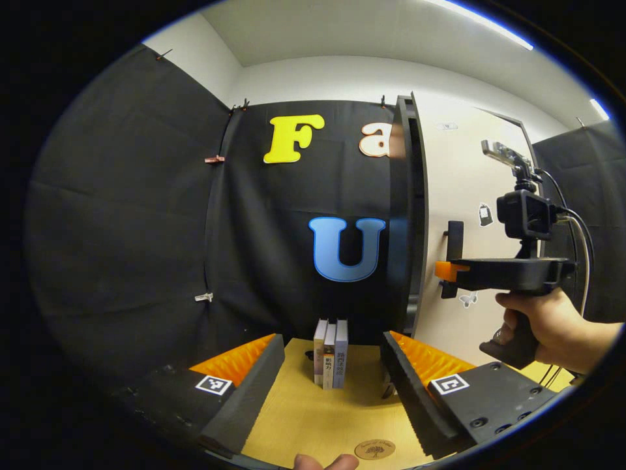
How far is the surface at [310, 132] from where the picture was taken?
approx. 35.1 in
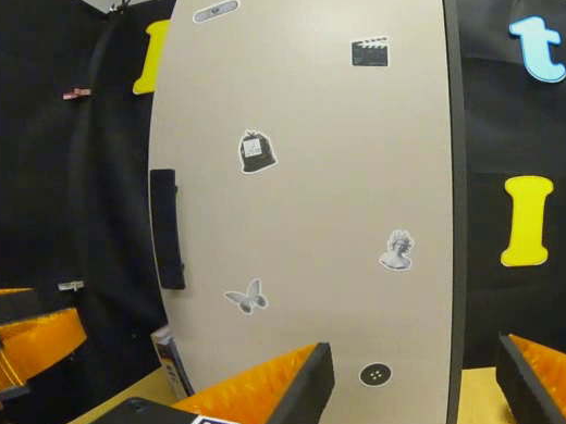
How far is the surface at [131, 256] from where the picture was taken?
approx. 38.0 in
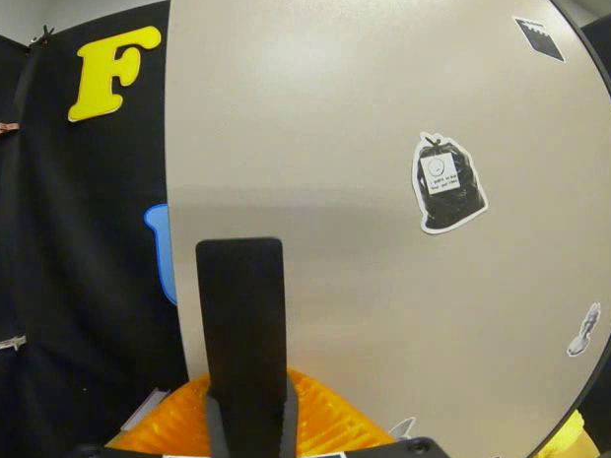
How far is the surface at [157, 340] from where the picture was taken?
approx. 20.8 in
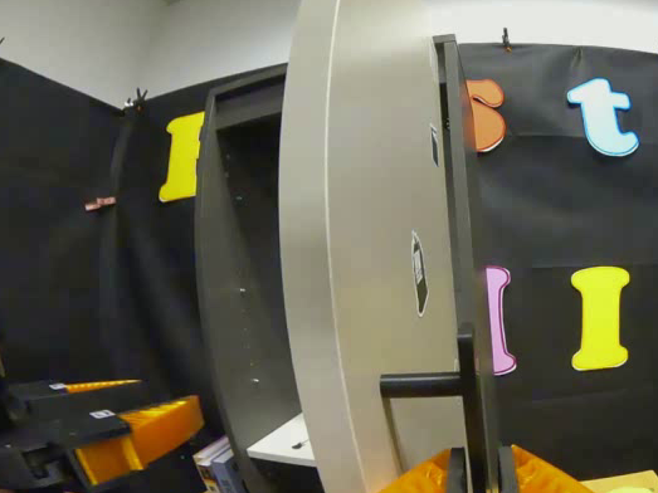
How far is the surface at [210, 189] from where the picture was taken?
approx. 21.9 in
